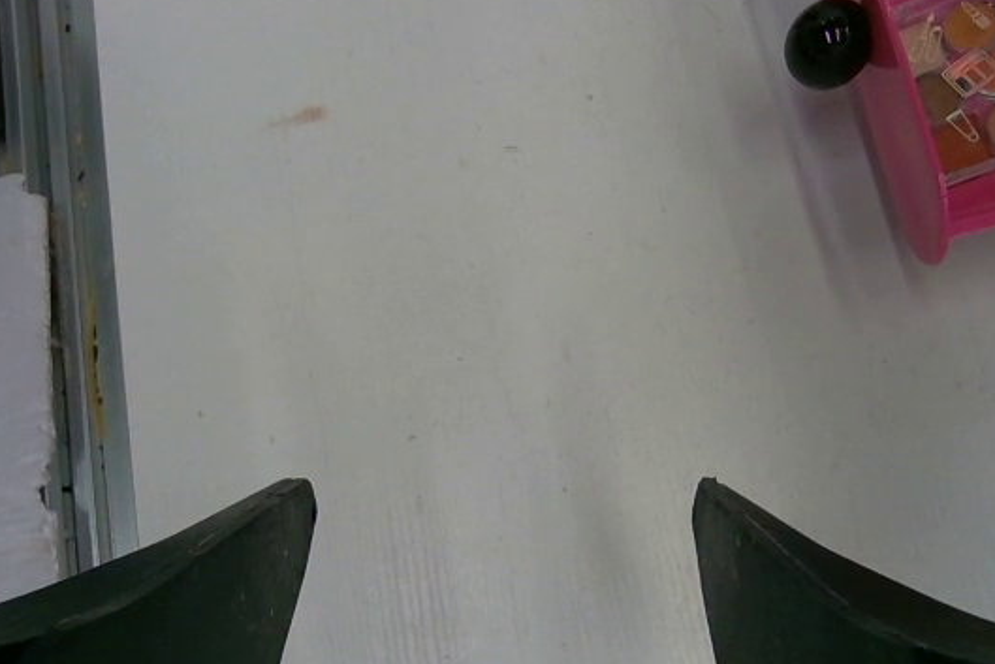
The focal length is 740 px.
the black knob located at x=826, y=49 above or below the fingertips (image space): above
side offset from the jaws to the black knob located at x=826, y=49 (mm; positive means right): 109
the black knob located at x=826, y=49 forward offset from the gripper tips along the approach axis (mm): 184
